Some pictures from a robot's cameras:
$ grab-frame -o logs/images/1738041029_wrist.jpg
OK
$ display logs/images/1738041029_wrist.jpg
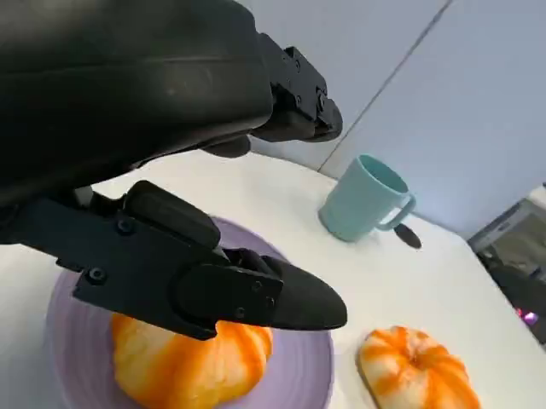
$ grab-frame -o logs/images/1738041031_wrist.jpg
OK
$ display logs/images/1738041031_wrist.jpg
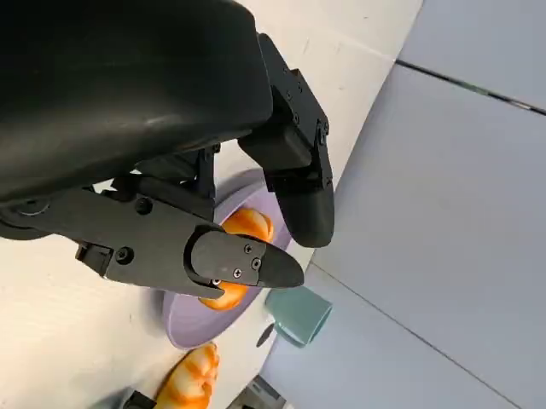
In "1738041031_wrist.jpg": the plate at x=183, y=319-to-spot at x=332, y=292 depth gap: 34 cm
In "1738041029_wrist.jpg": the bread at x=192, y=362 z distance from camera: 18 cm
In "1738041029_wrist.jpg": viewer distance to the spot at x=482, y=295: 54 cm
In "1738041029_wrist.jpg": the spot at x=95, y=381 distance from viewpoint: 18 cm
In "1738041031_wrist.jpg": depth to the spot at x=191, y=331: 35 cm
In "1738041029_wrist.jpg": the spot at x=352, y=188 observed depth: 41 cm
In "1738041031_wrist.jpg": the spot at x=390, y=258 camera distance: 59 cm
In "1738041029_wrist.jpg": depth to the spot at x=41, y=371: 18 cm
